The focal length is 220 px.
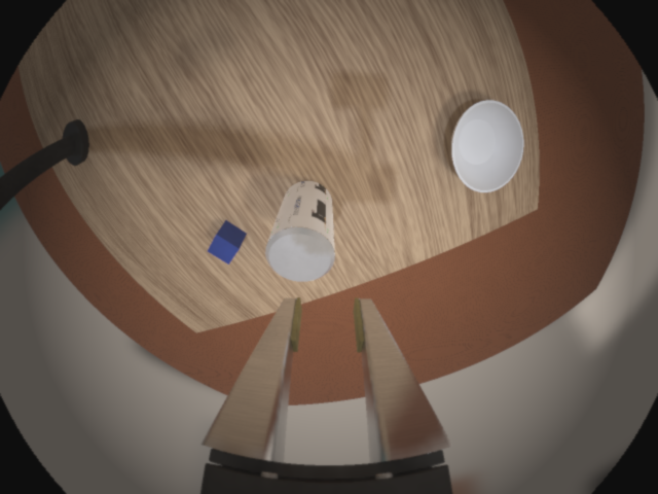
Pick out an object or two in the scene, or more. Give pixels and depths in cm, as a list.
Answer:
- can (302,234): 18.9 cm
- block (227,242): 29.3 cm
- bowl (486,146): 24.0 cm

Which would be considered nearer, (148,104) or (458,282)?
(148,104)

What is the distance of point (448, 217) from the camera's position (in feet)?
1.04

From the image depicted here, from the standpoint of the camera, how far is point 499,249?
153.6 centimetres

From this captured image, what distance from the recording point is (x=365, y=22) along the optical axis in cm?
15.9

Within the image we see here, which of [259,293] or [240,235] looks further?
[259,293]

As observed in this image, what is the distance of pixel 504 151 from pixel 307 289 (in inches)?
15.91

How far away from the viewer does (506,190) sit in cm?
28.4

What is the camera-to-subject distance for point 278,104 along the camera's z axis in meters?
0.22

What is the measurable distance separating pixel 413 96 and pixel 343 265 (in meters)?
0.28

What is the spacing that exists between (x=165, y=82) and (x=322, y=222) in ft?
0.95

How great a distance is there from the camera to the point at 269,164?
0.27 metres

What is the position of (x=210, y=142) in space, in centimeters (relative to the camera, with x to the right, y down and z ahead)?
(-15.6, -13.7, 24.4)

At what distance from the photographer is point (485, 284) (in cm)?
179.8

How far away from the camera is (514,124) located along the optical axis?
0.19m

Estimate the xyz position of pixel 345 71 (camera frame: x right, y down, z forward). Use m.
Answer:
(0.019, -0.199, 0.200)

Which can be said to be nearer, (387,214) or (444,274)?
(387,214)

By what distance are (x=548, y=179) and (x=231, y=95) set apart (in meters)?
2.11
